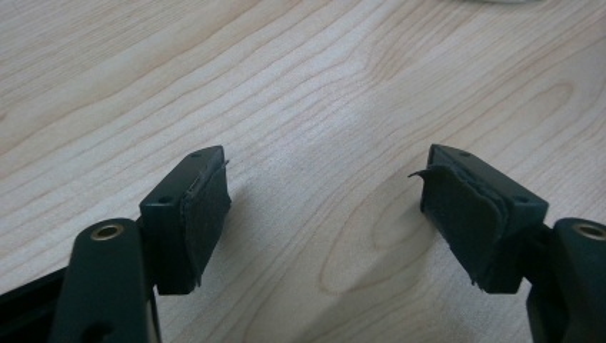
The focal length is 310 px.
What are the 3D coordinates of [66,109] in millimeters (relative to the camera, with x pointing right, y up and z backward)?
(-99, 26, -128)

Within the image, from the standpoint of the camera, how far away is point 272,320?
0.10 metres

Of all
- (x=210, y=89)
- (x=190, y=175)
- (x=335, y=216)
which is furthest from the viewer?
(x=210, y=89)

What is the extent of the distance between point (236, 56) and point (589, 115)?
5.76 inches

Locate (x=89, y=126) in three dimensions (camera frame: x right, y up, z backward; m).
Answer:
(-0.087, 0.018, -0.125)

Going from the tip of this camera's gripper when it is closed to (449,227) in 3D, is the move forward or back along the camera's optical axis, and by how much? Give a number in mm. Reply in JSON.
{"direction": "back", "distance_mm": 28}

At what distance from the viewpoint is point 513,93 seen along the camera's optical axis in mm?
126

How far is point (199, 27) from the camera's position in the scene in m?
0.14

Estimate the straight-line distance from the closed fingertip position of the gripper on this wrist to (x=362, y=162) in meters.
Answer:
0.01

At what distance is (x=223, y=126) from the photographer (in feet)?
0.40

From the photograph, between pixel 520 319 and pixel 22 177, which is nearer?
pixel 520 319

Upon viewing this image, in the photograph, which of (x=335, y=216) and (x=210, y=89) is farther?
(x=210, y=89)

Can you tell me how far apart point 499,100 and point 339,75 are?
6.6 cm

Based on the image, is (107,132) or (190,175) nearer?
(190,175)

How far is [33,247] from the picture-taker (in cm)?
10.6

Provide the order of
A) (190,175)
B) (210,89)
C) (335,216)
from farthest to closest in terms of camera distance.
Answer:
(210,89) → (335,216) → (190,175)

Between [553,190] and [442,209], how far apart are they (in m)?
0.06

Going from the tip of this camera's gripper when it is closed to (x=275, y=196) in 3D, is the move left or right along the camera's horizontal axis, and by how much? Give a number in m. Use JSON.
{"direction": "left", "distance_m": 0.020}

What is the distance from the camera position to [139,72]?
0.443ft

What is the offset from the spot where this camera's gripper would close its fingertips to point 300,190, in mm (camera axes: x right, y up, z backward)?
(-11, -5, 0)

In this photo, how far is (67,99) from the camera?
0.427ft

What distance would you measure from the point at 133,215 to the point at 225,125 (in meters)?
0.05

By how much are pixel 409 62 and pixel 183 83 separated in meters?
0.10

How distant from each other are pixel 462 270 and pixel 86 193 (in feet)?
0.44

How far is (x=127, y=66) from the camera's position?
0.14 m

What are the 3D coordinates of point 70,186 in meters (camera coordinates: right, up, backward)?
(-0.087, -0.005, -0.114)

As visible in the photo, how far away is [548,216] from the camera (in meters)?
0.11
